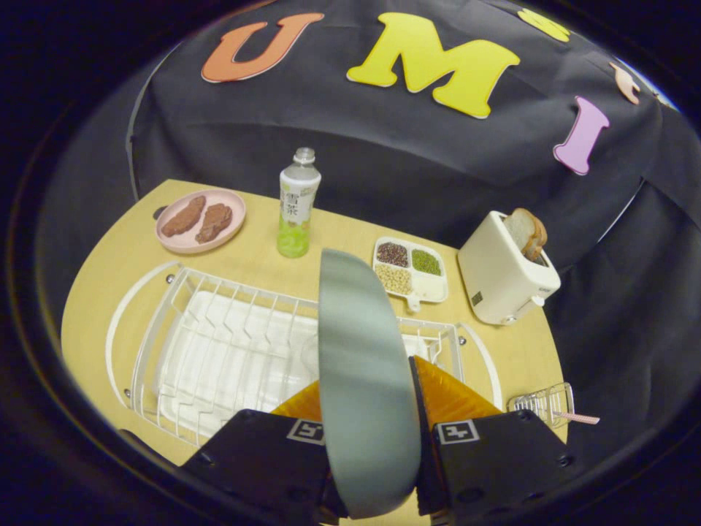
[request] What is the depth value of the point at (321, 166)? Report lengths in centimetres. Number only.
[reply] 55.1
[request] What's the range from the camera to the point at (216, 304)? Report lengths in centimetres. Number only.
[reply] 32.8
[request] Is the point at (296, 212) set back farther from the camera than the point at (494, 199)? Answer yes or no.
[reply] No
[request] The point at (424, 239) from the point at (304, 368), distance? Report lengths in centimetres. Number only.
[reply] 49.0
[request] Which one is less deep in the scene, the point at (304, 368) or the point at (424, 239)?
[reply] point at (304, 368)
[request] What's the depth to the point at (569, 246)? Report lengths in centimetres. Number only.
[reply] 58.5
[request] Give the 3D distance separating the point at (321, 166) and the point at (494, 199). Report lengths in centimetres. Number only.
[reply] 48.0
